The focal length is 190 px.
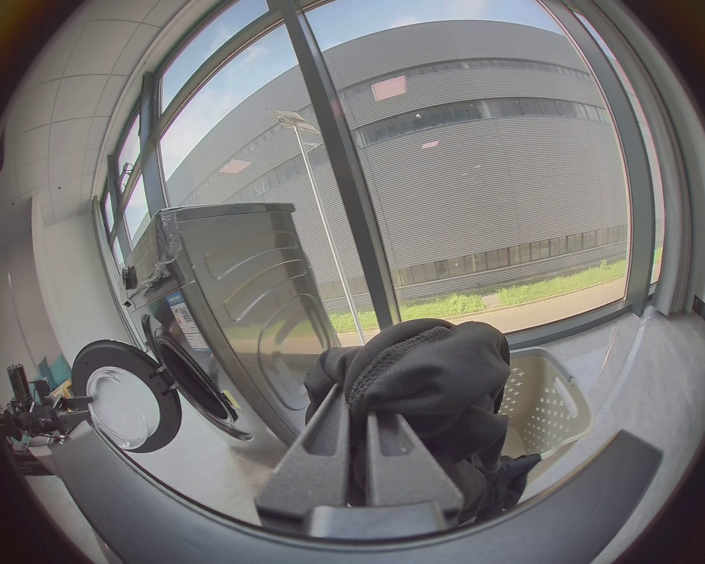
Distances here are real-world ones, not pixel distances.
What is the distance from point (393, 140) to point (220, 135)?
38.94 inches

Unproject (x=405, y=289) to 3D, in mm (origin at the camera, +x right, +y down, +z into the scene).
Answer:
(238, 34, 839)

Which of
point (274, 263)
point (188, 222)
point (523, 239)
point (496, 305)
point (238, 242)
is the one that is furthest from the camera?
point (496, 305)

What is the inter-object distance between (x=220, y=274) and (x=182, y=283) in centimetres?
7.4

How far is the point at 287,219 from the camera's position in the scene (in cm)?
52.4

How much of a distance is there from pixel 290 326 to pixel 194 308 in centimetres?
23.9

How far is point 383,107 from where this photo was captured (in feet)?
1.764

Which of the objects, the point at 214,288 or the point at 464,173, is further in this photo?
the point at 464,173

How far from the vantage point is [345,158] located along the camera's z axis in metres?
0.575

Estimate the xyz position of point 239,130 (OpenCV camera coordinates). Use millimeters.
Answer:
(-598, -795, 745)

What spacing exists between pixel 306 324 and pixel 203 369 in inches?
11.15

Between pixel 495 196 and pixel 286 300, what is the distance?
79.9 cm

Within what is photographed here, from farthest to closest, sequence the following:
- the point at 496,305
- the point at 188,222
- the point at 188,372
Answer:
the point at 496,305 > the point at 188,372 > the point at 188,222

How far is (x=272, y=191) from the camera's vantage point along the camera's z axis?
81.2 centimetres

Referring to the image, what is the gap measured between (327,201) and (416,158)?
1.271 ft

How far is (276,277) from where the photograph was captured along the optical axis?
44.1 cm

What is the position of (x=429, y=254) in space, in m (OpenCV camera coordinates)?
(0.311, -0.111, 0.744)

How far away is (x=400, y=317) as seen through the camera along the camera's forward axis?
34.92 inches

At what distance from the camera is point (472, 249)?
26.82 inches

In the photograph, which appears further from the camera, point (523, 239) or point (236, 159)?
point (236, 159)

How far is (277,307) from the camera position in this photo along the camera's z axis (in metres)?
0.424

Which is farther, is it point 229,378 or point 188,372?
point 188,372

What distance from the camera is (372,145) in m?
0.626
